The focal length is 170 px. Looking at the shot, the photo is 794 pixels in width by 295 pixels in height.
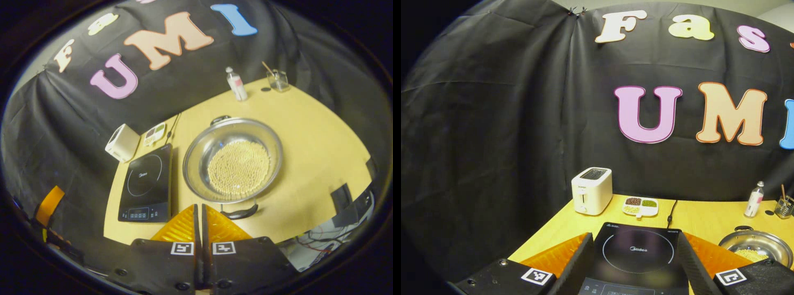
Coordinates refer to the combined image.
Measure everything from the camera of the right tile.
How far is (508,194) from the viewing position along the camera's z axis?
636mm

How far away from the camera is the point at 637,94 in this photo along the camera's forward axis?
718 millimetres

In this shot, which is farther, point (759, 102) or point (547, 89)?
point (547, 89)

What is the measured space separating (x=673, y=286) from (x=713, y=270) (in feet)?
0.974

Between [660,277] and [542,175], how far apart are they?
71.4 cm

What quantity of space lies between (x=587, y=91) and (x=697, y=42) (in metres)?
0.620

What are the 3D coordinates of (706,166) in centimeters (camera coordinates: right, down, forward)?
(48.5, 9.1, 64.4)

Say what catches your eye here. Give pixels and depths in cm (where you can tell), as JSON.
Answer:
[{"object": "white toaster", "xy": [591, 190], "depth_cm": 58.5}, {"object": "black cord", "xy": [670, 216]}, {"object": "stick", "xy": [783, 191]}, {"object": "small bottle", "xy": [754, 199], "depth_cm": 42.5}, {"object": "cooktop", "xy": [637, 268], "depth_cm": 28.4}, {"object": "pot", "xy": [756, 247], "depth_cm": 24.7}]

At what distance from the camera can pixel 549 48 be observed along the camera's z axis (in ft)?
2.418

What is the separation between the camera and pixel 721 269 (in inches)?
2.08

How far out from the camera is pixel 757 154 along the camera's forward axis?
1.721 feet

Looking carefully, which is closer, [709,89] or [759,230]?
[759,230]

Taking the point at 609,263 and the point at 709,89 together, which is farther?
the point at 709,89

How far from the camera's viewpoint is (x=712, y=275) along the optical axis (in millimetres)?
50

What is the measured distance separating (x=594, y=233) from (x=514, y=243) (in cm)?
44.2

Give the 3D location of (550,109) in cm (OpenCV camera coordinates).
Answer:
(-24.5, -21.9, 82.9)

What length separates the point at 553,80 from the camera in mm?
805

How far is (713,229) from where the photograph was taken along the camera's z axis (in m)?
0.438
